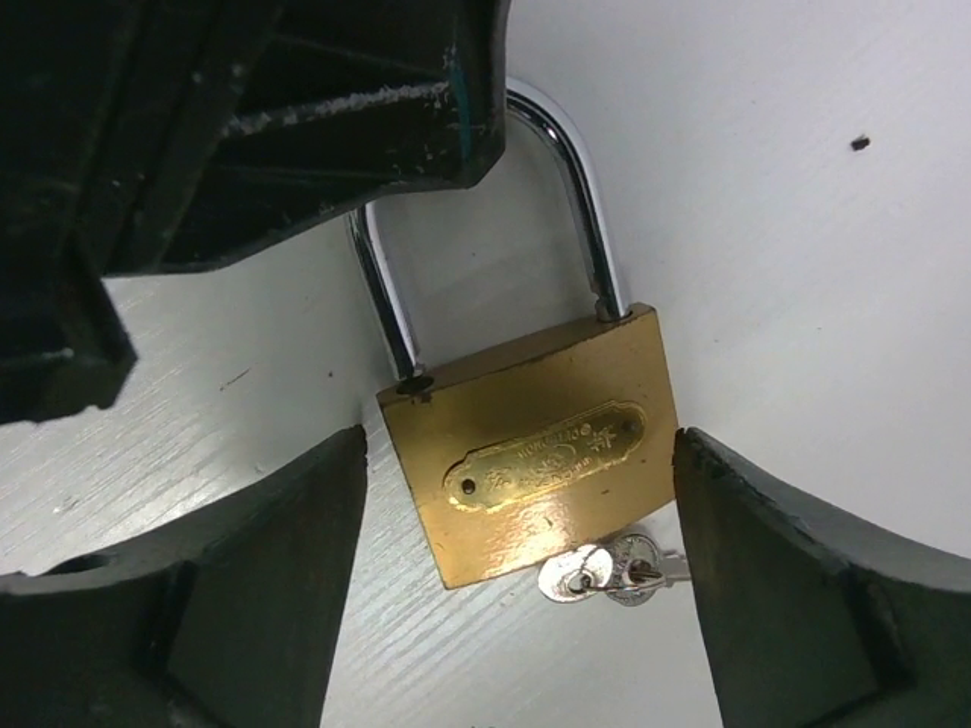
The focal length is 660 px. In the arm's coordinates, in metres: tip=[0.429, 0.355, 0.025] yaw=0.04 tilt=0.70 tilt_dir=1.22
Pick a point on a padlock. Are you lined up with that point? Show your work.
Padlock: pixel (530, 425)
Going straight down, the gripper lands at: (517, 440)
Error right in the image: about 0.002 m
Error up in the image: about 0.004 m
Image right, in the arm's axes = (cos(yaw), sin(yaw)) = (cos(0.04), sin(0.04)) = (0.999, 0.040)
Image up, in the arm's axes = (-sin(yaw), cos(yaw)) = (-0.040, 0.999)
Move = error right * image right + error up * image up = 0.002 * (0.999, 0.040) + 0.004 * (-0.040, 0.999) = (0.002, 0.004) m
Goal = tip + move = (0.429, 0.355) + (0.002, 0.004) = (0.431, 0.359) m
Distance to move = sqrt(0.002^2 + 0.004^2) = 0.004 m
Lined up (within 0.02 m)? 0.004 < 0.02, so yes
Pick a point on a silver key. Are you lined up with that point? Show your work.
Silver key: pixel (574, 575)
Going straight down, the gripper lands at: (517, 440)
Error right in the image: about 0.020 m
Error up in the image: about -0.048 m
Image right, in the arm's axes = (cos(yaw), sin(yaw)) = (cos(0.04), sin(0.04)) = (0.999, 0.040)
Image up, in the arm's axes = (-sin(yaw), cos(yaw)) = (-0.040, 0.999)
Move = error right * image right + error up * image up = 0.020 * (0.999, 0.040) + (-0.048) * (-0.040, 0.999) = (0.022, -0.047) m
Goal = tip + move = (0.429, 0.355) + (0.022, -0.047) = (0.451, 0.308) m
Distance to move = sqrt(0.022^2 + (-0.047)^2) = 0.052 m
Lined up (within 0.02 m)? 0.052 >= 0.02, so no
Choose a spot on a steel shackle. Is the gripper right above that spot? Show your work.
Steel shackle: pixel (530, 106)
Going straight down, the gripper lands at: (517, 440)
Error right in the image: about 0.005 m
Error up in the image: about 0.072 m
Image right, in the arm's axes = (cos(yaw), sin(yaw)) = (cos(0.04), sin(0.04)) = (0.999, 0.040)
Image up, in the arm's axes = (-sin(yaw), cos(yaw)) = (-0.040, 0.999)
Move = error right * image right + error up * image up = 0.005 * (0.999, 0.040) + 0.072 * (-0.040, 0.999) = (0.002, 0.072) m
Goal = tip + move = (0.429, 0.355) + (0.002, 0.072) = (0.431, 0.427) m
Distance to move = sqrt(0.002^2 + 0.072^2) = 0.072 m
Lined up (within 0.02 m)? 0.072 >= 0.02, so no
